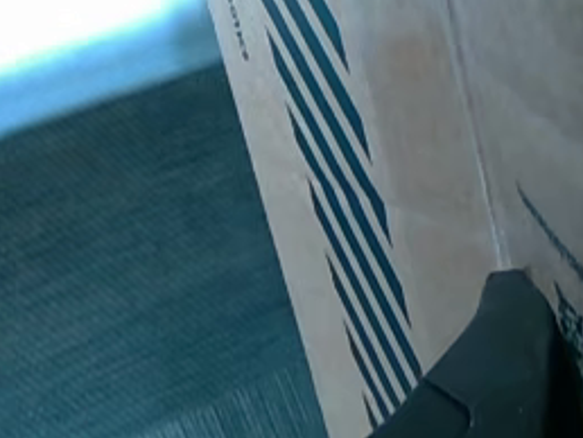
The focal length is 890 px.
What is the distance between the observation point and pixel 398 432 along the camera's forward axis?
0.07m

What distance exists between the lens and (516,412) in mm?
67

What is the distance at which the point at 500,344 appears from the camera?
0.08 m

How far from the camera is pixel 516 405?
0.07m
